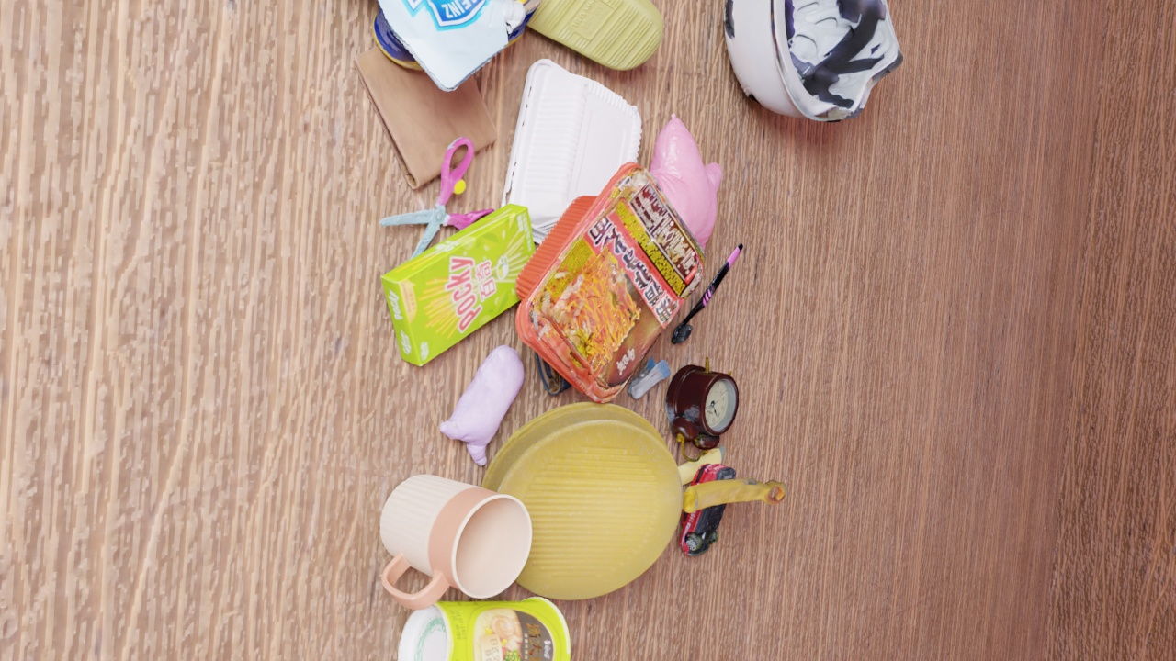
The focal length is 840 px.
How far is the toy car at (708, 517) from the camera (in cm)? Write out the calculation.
Endpoints: (717, 463), (690, 556)
True size ≈ 11.8 cm
Apparent size = √((717 − 690)² + (556 − 463)²) = 97 px
Depth = focal length × true size / apparent size = 840 × 11.8 / 97 = 102.2 cm
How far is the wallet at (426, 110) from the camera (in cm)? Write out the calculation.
Endpoints: (372, 47), (433, 179)
True size ≈ 12.2 cm
Apparent size = √((433 − 372)² + (179 − 47)²) = 145 px
Depth = focal length × true size / apparent size = 840 × 12.2 / 145 = 70.7 cm
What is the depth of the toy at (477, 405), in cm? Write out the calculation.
Endpoints: (515, 350), (455, 440)
True size ≈ 9.9 cm
Apparent size = √((515 − 455)² + (440 − 350)²) = 108 px
Depth = focal length × true size / apparent size = 840 × 9.9 / 108 = 77.0 cm
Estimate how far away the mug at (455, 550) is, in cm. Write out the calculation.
Endpoints: (380, 535), (532, 535)
True size ≈ 12.7 cm
Apparent size = 532 − 380 = 152 px
Depth = focal length × true size / apparent size = 840 × 12.7 / 152 = 70.2 cm
